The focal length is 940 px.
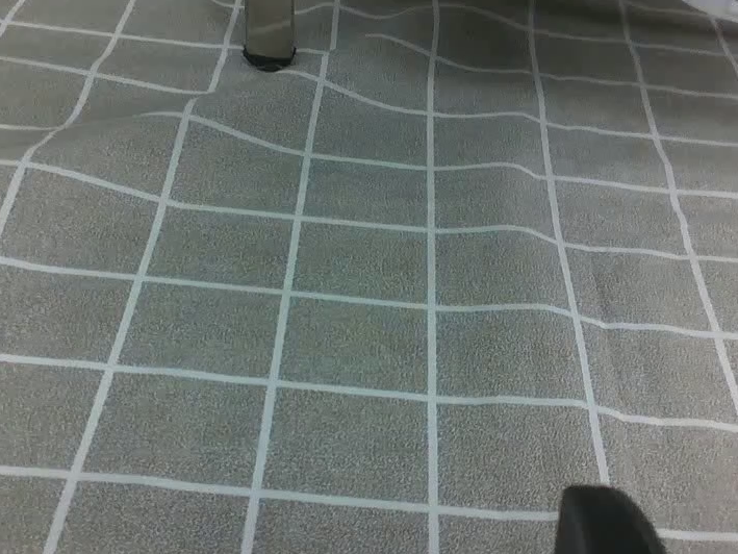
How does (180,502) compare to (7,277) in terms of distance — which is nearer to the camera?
(180,502)

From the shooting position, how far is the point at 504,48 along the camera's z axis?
446 mm

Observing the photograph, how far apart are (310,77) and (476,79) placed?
0.241 feet

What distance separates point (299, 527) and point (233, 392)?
1.99 inches

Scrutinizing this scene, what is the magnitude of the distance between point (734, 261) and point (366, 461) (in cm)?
16.4

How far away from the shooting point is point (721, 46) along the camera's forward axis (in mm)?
468

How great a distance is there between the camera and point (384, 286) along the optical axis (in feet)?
1.034

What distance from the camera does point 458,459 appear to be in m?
0.264

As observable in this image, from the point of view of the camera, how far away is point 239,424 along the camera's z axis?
267mm

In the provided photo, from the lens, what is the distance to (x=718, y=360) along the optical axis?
30.4 cm

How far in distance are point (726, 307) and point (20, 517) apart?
0.233 metres

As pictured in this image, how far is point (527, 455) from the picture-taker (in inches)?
10.54

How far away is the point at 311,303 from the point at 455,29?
0.669 ft

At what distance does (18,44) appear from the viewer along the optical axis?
0.413 metres

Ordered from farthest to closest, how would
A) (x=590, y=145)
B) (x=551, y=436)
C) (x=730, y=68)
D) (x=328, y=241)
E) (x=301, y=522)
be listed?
(x=730, y=68), (x=590, y=145), (x=328, y=241), (x=551, y=436), (x=301, y=522)

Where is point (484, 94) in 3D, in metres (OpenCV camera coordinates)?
(0.050, -0.079, 0.414)

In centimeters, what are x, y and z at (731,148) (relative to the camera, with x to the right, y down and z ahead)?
(15.0, -5.3, 40.0)

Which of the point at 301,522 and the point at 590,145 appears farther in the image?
the point at 590,145

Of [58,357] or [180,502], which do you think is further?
[58,357]

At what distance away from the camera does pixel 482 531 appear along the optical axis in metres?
0.247

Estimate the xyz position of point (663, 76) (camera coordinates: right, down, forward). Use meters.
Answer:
(0.134, -0.091, 0.441)

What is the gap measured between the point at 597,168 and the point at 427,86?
83 millimetres

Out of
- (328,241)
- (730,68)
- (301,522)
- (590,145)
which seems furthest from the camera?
(730,68)
